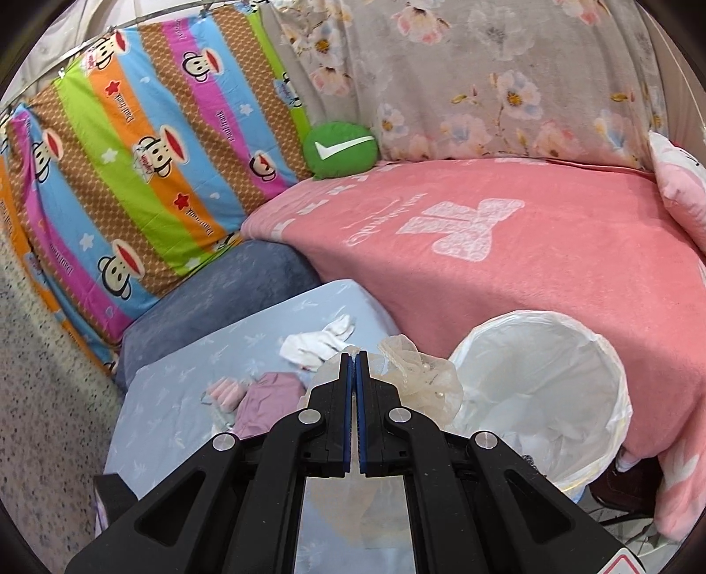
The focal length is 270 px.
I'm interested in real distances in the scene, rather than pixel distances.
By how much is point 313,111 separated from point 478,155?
2.679ft

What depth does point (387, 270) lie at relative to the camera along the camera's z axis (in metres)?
0.524

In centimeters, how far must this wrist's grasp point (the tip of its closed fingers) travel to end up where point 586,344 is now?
32.7

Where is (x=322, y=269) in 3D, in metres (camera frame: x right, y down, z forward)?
(-0.091, -0.077, 0.764)

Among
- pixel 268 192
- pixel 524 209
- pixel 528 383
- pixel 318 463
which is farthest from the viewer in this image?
pixel 268 192

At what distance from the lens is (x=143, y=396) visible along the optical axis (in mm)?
467

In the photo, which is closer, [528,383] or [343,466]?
[343,466]

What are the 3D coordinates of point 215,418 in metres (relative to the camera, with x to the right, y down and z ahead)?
(-0.225, 0.195, 0.368)

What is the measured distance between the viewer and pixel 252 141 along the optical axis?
975 millimetres

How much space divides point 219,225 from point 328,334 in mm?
862

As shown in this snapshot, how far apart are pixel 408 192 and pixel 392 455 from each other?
0.782 m

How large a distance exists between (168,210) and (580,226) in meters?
1.226

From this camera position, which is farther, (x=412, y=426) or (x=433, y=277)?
(x=433, y=277)

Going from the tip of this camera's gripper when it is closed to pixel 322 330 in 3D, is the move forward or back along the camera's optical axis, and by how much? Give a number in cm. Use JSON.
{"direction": "forward", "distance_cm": 29.8}

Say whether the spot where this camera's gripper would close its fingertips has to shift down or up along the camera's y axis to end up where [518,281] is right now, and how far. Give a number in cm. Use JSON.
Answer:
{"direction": "up", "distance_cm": 5.8}

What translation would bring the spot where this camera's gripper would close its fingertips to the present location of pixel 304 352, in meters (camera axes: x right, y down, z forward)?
(-0.077, 0.047, 0.273)

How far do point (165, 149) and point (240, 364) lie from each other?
0.867 m

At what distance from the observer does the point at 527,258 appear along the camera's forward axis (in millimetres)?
374

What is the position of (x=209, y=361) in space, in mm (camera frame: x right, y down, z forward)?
(-295, 131, 489)

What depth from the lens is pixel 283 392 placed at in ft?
1.054

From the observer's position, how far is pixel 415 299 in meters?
0.507

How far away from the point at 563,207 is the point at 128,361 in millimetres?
1245

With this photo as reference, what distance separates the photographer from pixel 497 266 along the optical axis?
383 millimetres

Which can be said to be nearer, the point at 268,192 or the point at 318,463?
the point at 318,463

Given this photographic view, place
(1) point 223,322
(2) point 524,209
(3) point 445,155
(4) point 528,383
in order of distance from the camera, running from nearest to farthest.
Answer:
(4) point 528,383
(2) point 524,209
(1) point 223,322
(3) point 445,155

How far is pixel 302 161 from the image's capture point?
1199mm

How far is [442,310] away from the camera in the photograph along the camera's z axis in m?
0.464
